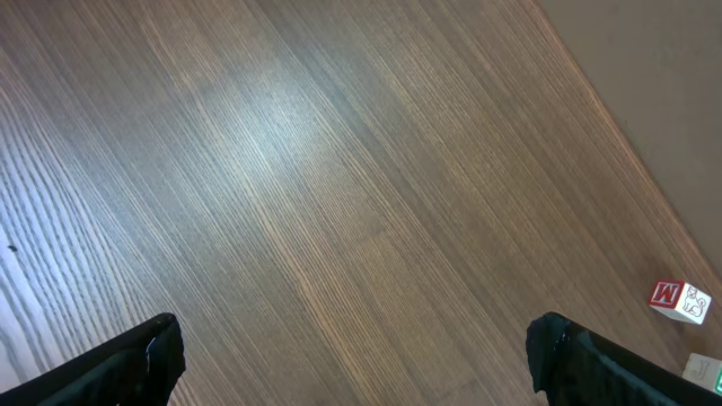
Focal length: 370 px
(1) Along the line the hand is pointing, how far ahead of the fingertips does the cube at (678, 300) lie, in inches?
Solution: Around 8.0 inches
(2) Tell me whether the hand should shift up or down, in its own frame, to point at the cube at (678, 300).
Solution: Down
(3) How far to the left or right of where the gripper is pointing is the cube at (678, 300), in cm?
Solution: Right by 30.5 centimetres
